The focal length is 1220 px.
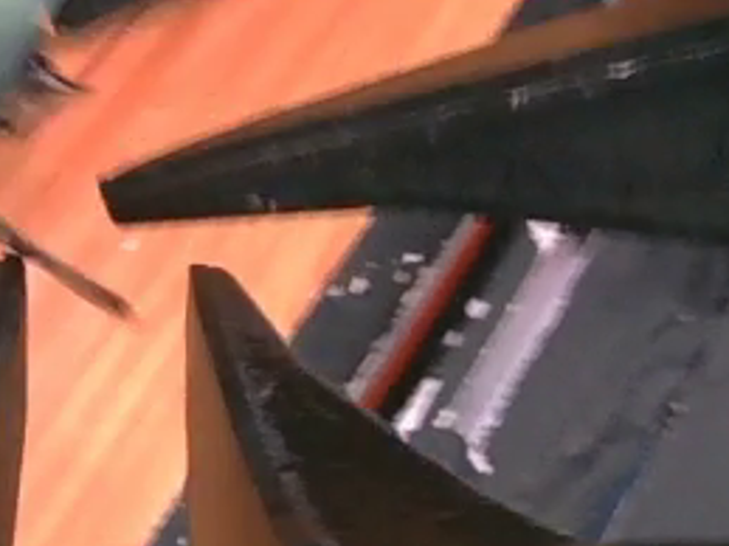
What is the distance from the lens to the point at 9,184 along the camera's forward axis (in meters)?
0.21

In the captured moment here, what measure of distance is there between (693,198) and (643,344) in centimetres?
22.3

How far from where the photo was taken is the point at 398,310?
0.29m

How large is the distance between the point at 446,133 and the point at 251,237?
0.14 metres

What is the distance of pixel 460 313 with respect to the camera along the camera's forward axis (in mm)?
286

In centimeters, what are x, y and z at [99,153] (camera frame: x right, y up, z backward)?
(-5.0, 2.3, -22.6)

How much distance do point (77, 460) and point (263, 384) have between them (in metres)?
0.13

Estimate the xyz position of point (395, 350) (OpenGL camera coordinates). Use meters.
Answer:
(0.006, -0.017, -0.284)

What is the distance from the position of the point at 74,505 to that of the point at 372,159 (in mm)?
134

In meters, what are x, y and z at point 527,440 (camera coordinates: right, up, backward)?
(0.035, -0.037, -0.294)

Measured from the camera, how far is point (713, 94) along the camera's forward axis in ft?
0.32

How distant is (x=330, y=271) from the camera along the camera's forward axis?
262mm

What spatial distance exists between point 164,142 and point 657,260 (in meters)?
0.14

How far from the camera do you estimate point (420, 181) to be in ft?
0.36

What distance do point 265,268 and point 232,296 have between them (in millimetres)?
120

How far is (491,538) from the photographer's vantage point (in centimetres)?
7.7

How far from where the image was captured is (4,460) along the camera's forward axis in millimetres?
121

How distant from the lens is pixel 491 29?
289 mm
